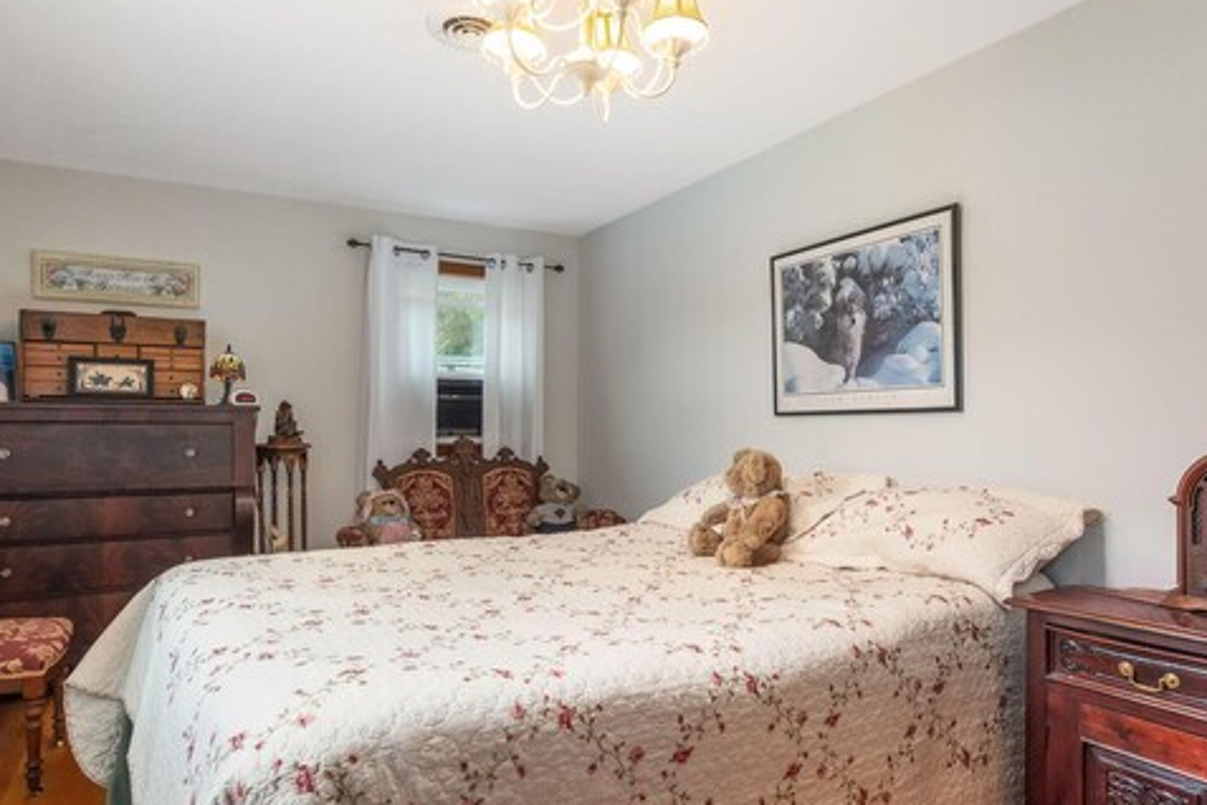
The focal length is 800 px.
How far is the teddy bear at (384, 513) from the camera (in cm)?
395.3
